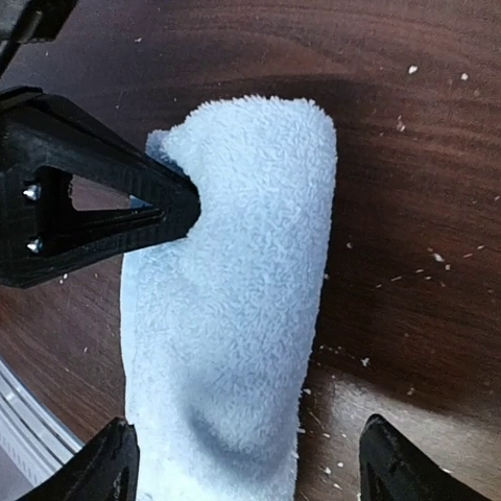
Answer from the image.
Question: What's the approach distance from the fingertips to the towel at (220, 302)?
Answer: Approx. 3.3 centimeters.

Question: To center the towel at (220, 302) on the gripper's axis, what sideways and vertical motion is required?
Answer: 0.8 centimeters left and 2.7 centimeters up should do it.

